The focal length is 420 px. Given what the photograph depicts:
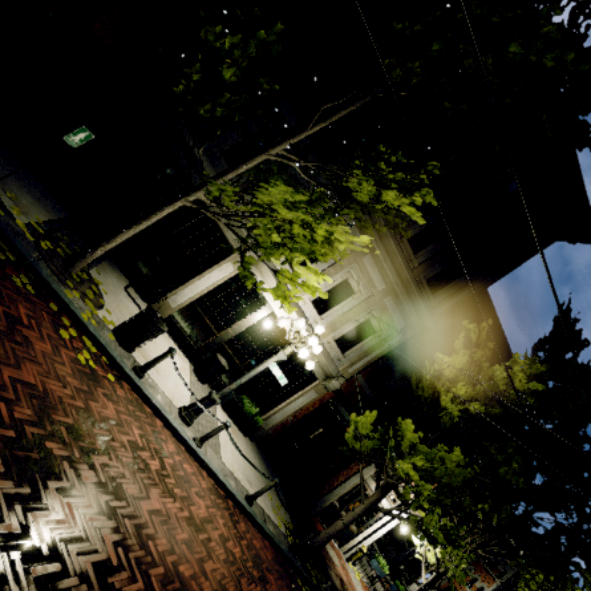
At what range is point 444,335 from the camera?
50.6ft

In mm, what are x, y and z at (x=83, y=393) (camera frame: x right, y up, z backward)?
(-3145, -1496, -6557)

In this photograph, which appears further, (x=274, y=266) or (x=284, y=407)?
(x=284, y=407)

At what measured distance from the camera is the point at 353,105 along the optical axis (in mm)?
8759

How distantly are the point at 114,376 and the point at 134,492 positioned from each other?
2530 mm

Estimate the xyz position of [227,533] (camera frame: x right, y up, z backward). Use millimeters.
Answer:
(-1286, -4596, -7982)

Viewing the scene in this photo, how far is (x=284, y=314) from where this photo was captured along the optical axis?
43.4 feet

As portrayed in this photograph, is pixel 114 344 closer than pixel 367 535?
Yes

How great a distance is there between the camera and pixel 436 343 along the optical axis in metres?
15.4

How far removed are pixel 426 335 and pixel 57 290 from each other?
1096 centimetres

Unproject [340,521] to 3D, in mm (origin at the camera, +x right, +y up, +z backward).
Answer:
(1265, -6263, -11220)

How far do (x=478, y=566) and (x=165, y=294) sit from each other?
38603 mm

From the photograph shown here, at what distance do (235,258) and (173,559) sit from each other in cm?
831

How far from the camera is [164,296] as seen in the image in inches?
492

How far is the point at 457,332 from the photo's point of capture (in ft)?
50.2

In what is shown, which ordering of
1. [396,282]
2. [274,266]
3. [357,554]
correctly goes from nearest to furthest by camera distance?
[274,266], [396,282], [357,554]

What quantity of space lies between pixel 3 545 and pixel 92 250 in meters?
6.09

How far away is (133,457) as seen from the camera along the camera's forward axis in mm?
6655

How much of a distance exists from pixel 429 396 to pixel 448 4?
8.62 metres

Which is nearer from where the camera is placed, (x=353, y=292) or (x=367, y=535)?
(x=353, y=292)

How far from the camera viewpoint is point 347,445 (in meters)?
15.5

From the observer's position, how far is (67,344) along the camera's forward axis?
7.12m

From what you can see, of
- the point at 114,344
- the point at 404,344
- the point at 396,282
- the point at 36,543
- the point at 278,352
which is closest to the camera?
the point at 36,543
